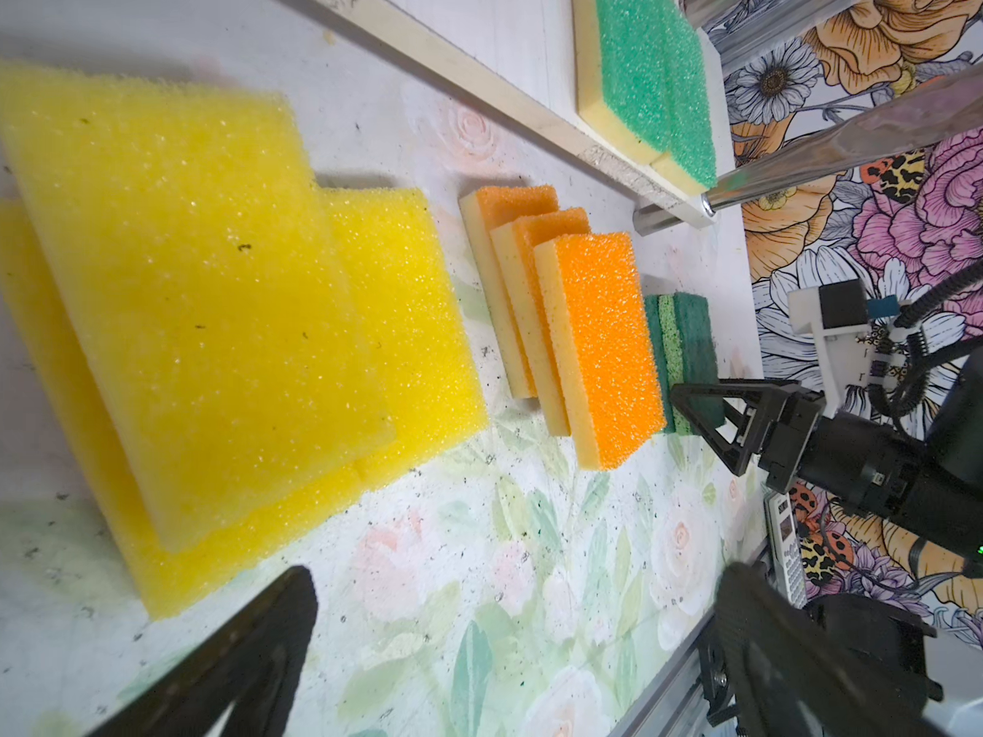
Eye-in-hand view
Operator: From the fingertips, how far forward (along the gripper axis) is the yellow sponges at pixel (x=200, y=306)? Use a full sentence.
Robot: The along-axis distance from the fingertips to the yellow sponges at pixel (x=200, y=306) works out to 4.7 centimetres.
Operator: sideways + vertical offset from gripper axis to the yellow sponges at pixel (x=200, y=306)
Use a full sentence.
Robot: Aiming the tool tip at the yellow sponges at pixel (x=200, y=306) without moving forward requires 8.6 centimetres left and 4.8 centimetres up.
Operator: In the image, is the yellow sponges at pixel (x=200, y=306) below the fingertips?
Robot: No.
